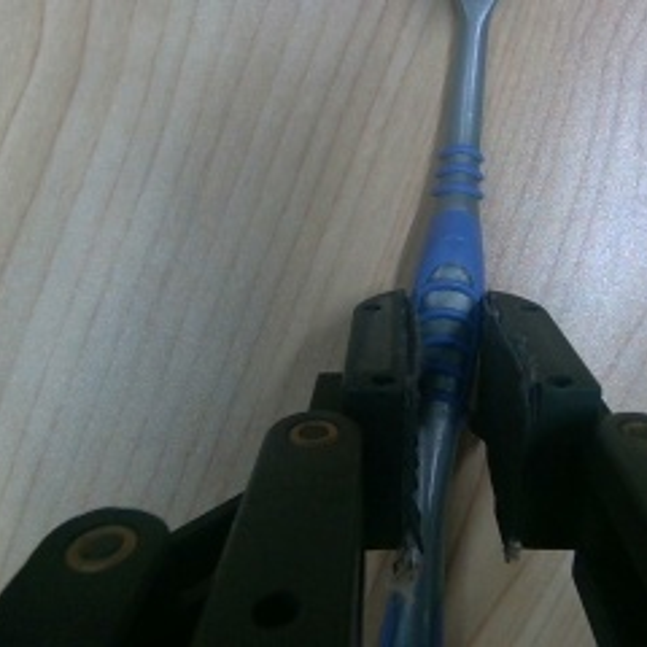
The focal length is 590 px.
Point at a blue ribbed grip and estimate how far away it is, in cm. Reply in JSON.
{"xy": [451, 276], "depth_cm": 9.1}
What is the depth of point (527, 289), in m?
0.111
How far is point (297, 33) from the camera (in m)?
0.108
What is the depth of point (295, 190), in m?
0.111
